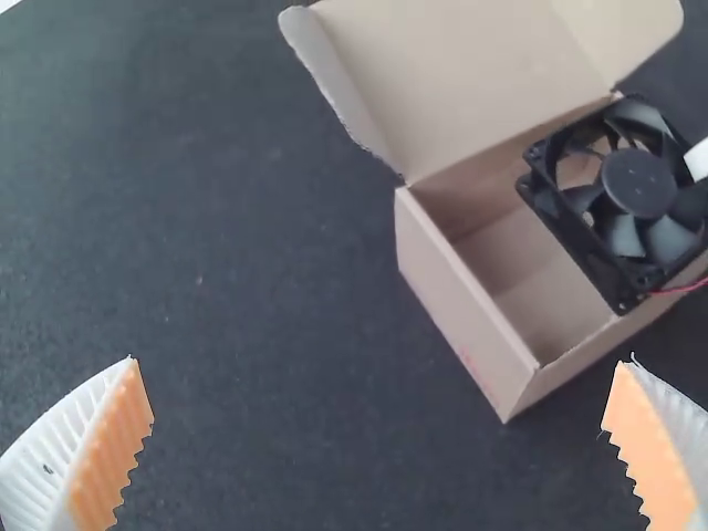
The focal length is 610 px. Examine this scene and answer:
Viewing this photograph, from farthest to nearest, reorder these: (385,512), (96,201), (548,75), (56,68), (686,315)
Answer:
(56,68), (96,201), (686,315), (548,75), (385,512)

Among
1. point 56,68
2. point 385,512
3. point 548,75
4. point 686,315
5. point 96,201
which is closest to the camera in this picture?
point 385,512

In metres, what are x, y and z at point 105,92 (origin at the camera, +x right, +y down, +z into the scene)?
(-0.269, -0.179, 0.513)

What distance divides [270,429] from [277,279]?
104 millimetres

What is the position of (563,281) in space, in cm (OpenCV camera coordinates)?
(12.2, 0.4, 39.6)

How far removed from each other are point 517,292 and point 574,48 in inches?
6.76

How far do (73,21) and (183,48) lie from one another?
0.20 meters

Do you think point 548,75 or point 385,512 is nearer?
point 385,512

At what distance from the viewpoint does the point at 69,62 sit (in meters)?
0.55

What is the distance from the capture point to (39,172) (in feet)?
1.53

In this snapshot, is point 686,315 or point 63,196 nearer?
point 686,315

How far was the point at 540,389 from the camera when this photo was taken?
32.3 cm

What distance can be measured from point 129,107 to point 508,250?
14.06 inches

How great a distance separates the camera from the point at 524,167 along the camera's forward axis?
381 mm

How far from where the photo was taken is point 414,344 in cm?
38.2

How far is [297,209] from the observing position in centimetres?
43.5

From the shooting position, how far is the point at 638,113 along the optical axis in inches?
11.81

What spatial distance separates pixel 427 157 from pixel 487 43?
0.307 ft

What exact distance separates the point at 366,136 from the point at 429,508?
20.9cm

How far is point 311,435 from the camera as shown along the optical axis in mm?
355

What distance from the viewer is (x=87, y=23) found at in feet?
1.90

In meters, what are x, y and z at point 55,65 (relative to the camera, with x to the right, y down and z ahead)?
(-0.362, -0.234, 0.545)

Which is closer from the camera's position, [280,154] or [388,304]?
[388,304]
